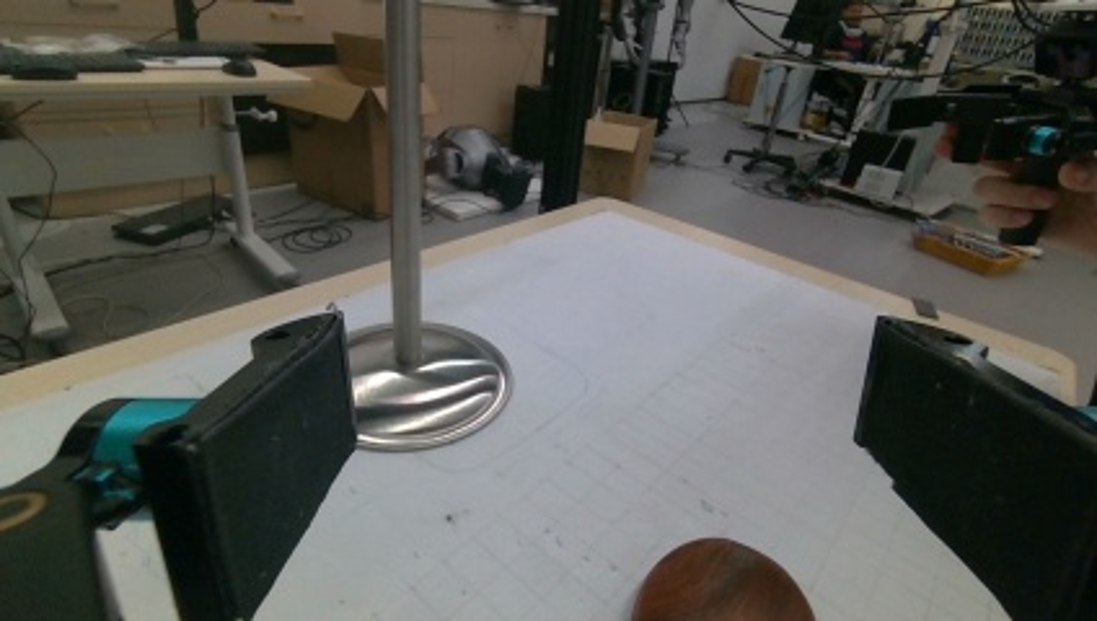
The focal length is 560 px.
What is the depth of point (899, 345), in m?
0.083
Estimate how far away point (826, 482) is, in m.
0.351
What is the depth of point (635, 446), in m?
0.362
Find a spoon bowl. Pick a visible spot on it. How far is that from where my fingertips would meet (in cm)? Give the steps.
Where the fingertips would meet: at (596, 347), depth ≈ 11.4 cm
Spoon bowl: at (717, 588), depth ≈ 25.9 cm
Forward = object depth - fingertip depth = 25.9 - 11.4 = 14.5 cm
Right of the fingertips ≈ 6.9 cm
Down from the fingertips ≈ 12.2 cm
Distance = sqrt(forward^2 + right^2 + down^2) = sqrt(14.5^2 + 6.9^2 + 12.2^2) = 20.2 cm
